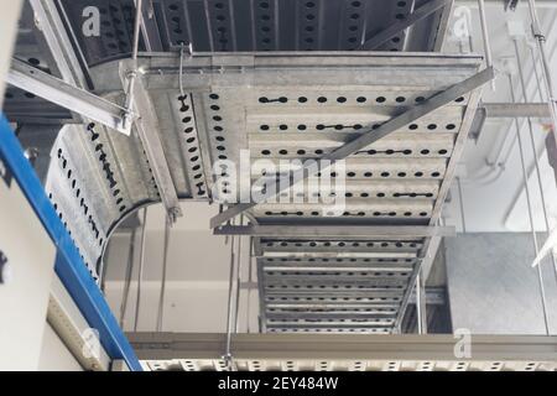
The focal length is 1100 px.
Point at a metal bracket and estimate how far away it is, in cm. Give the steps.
Position in the image: (154, 145)
Edge pixels: (121, 67), (175, 220)
Size in the image = √((175 − 121)² + (220 − 67)²) = 162 px
Actual size ≈ 47.4 cm
Distance from the camera = focal length × actual size ÷ size in the image = 1100 × 47.4 ÷ 162 = 321.9 cm
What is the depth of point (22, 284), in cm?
269.1
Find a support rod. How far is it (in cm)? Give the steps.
Position in the image: (530, 218)
Edge pixels: (510, 77), (547, 334)
Size in the image = √((547 − 510)² + (334 − 77)²) = 260 px
Actual size ≈ 105.5 cm
Distance from the camera = focal length × actual size ÷ size in the image = 1100 × 105.5 ÷ 260 = 446.3 cm
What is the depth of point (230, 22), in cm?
333.4
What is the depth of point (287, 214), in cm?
379.7
